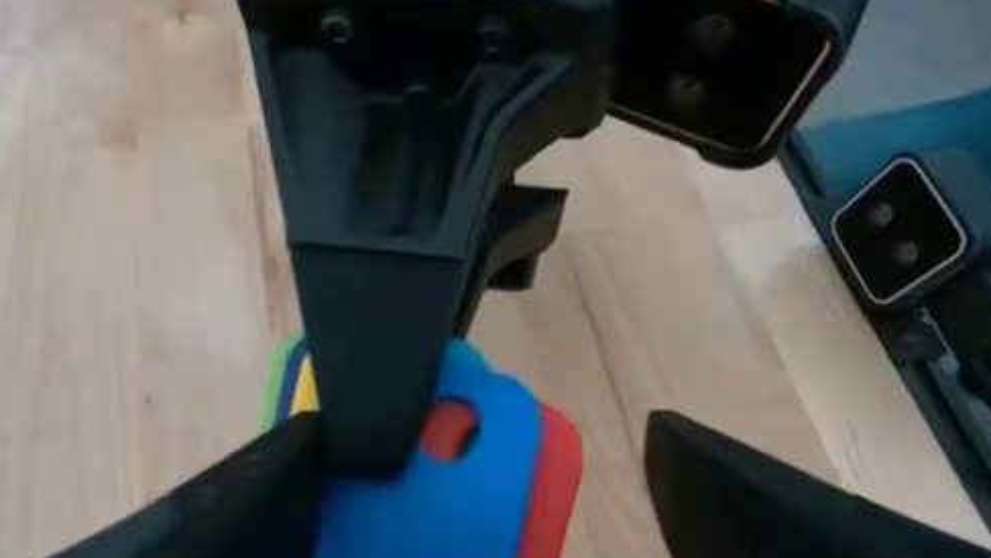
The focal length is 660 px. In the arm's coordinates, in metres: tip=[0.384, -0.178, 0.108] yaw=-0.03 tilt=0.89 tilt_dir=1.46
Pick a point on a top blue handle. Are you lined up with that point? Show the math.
Top blue handle: pixel (450, 504)
Going straight down, the gripper lands at: (485, 451)
Error right in the picture ~ -0.008 m
Error up in the picture ~ -0.012 m
Picture right, in the arm's axes = (cos(yaw), sin(yaw)) = (cos(-0.03), sin(-0.03)) = (1.000, -0.030)
Picture up, in the arm's axes = (-sin(yaw), cos(yaw)) = (0.030, 1.000)
Move = error right * picture right + error up * picture up = -0.008 * (1.000, -0.030) + (-0.012) * (0.030, 1.000) = (-0.008, -0.012) m
Target = tip + move = (0.384, -0.178) + (-0.008, -0.012) = (0.376, -0.190) m
Distance to move = sqrt((-0.008)**2 + (-0.012)**2) = 0.014 m
Lined up (within 0.02 m)? 0.014 < 0.02, so yes
